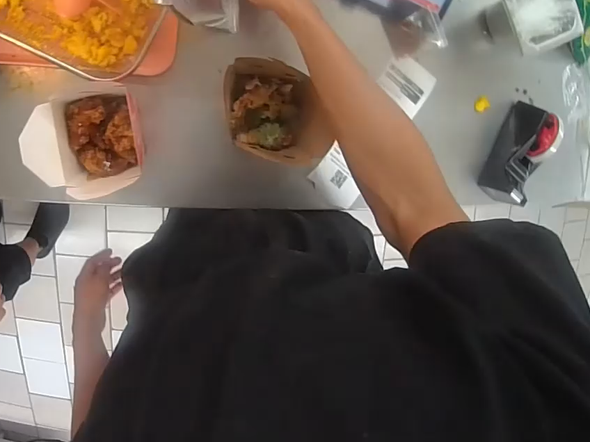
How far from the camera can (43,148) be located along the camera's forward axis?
419 mm

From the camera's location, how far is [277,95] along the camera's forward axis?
0.548 metres

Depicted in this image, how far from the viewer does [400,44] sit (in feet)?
1.889

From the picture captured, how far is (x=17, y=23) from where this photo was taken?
44.5cm

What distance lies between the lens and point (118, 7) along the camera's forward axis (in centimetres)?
47.8

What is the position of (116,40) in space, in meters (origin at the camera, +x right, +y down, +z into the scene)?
(-0.227, -0.236, 0.488)

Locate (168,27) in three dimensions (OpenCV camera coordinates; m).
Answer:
(-0.159, -0.254, 0.503)

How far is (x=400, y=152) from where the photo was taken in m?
0.356

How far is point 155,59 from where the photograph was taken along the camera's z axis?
508 millimetres

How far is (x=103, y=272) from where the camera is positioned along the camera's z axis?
613mm

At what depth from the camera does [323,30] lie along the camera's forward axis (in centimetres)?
38.2
